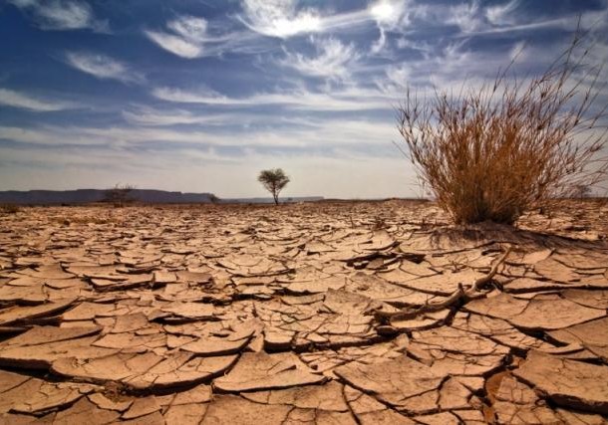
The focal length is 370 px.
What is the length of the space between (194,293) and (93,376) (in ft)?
3.46

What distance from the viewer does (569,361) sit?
145 centimetres

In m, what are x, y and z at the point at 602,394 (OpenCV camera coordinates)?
(0.99, 0.61, 1.24)

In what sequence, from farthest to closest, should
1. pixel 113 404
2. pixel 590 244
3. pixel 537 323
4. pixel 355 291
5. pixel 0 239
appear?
pixel 0 239 → pixel 590 244 → pixel 355 291 → pixel 537 323 → pixel 113 404

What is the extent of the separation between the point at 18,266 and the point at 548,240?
173 inches

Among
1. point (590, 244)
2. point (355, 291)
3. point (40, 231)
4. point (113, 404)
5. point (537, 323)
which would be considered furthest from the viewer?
point (40, 231)

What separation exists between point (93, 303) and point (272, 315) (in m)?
1.15

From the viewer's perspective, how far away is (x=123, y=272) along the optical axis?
3.05m

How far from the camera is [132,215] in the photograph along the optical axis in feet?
30.4

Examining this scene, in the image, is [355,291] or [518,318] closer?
[518,318]

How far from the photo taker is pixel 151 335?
1.89 m

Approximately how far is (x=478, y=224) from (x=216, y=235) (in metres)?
3.26

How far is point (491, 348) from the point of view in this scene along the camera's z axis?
5.27ft

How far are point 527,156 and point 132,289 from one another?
3368 mm

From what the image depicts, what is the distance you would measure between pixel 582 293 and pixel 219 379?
197cm

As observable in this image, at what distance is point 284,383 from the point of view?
1.43m

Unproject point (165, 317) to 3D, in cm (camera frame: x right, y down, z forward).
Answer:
(-78, 59, 211)

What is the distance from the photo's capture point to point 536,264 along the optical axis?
253 centimetres

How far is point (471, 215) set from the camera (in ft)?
12.2

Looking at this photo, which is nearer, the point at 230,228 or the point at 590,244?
the point at 590,244

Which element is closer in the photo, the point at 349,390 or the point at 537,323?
the point at 349,390

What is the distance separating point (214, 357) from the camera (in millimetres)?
1656

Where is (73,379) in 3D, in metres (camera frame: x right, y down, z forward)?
(-0.92, 0.67, 1.48)
